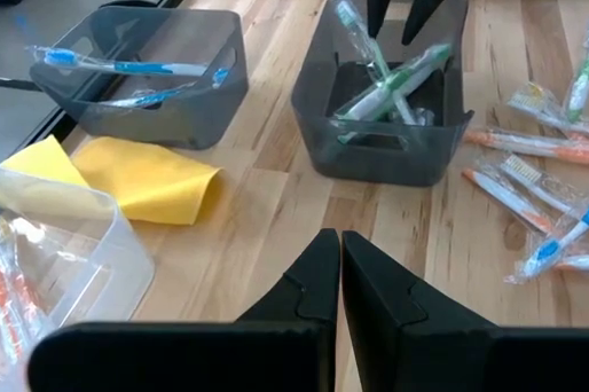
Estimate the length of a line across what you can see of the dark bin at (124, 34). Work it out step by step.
Actual span ~ 22.0 cm
Edges: (30, 72), (246, 81)
Apparent span = sqrt((246 - 30)**2 + (81 - 72)**2) = 216 px
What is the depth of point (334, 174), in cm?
34.5
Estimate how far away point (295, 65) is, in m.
0.463
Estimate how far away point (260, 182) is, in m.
0.357
